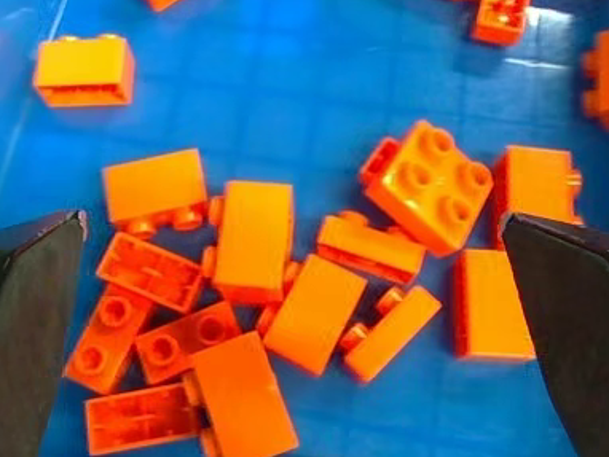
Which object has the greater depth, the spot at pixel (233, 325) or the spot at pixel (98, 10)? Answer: the spot at pixel (98, 10)
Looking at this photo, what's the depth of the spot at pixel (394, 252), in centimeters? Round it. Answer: 18 cm
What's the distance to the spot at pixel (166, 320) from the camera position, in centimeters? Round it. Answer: 19 cm
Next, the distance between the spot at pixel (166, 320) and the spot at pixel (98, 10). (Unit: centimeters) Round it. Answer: 12 cm
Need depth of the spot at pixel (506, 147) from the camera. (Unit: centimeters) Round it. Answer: 21 cm
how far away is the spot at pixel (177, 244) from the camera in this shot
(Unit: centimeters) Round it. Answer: 20 cm
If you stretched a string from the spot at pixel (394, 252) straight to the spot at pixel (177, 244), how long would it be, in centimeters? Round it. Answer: 7 cm
